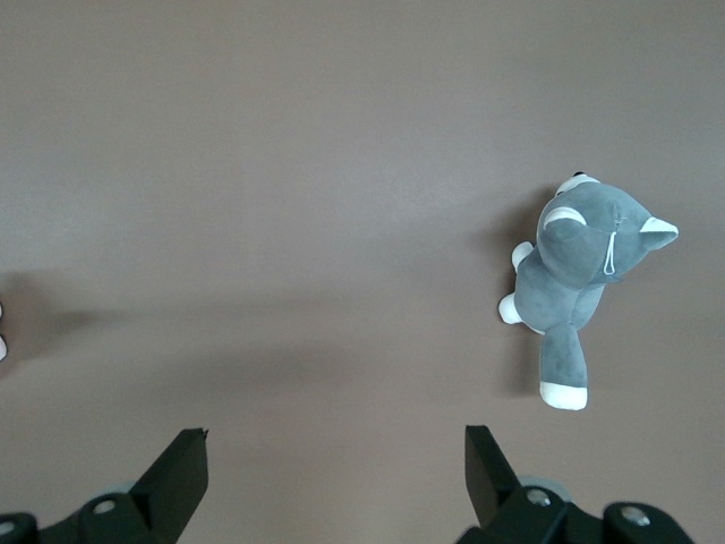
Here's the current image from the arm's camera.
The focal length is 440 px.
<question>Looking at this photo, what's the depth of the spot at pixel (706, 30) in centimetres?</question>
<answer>Approx. 57.7 cm</answer>
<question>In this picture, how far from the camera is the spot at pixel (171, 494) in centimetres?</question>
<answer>Approx. 12.1 cm</answer>
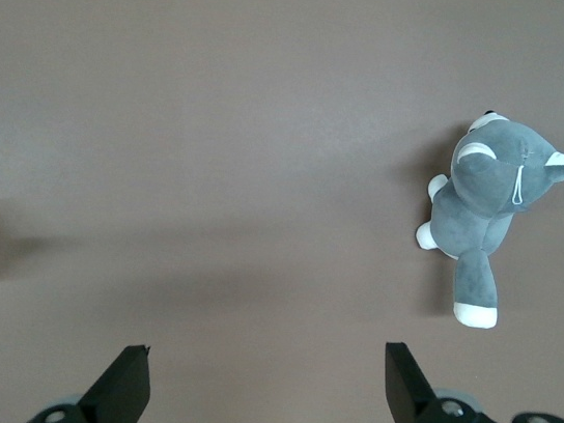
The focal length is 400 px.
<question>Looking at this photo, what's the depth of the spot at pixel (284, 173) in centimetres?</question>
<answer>Approx. 58.9 cm</answer>
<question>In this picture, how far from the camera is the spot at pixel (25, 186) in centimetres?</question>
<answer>Approx. 59.2 cm</answer>
